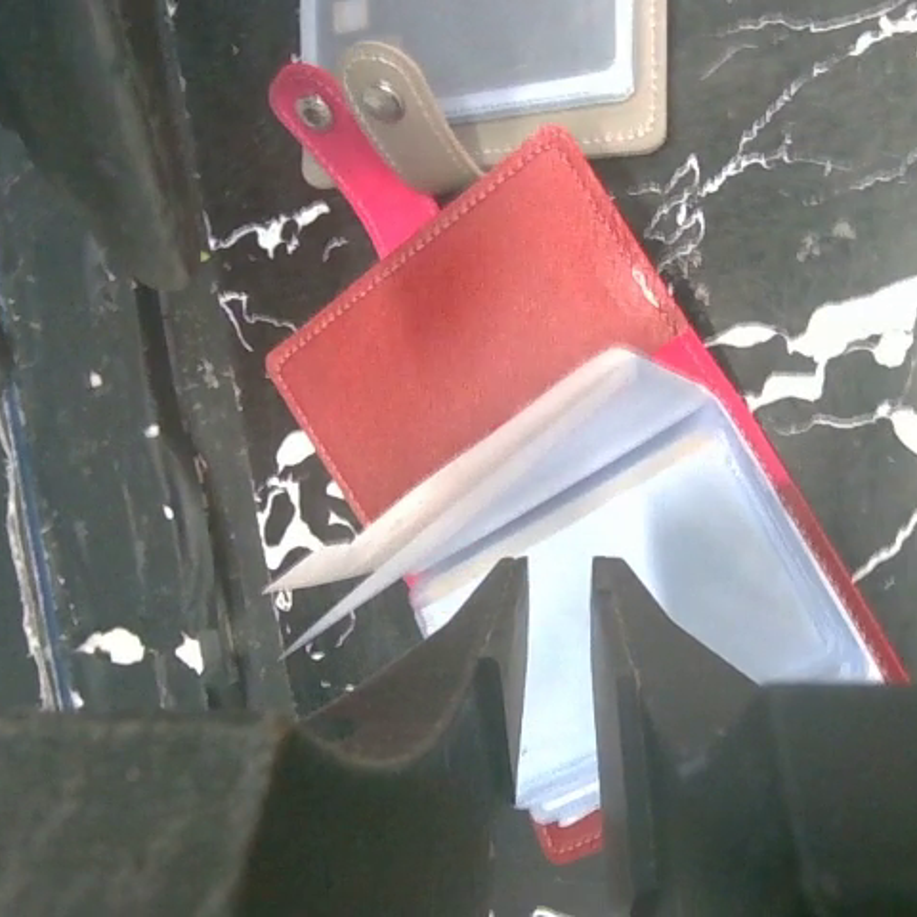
Question: Fingertips to the sleeves at (675, 554), what's the distance?
Options: 0.7 cm | 1.3 cm | 2.5 cm | 5.0 cm
Answer: 5.0 cm

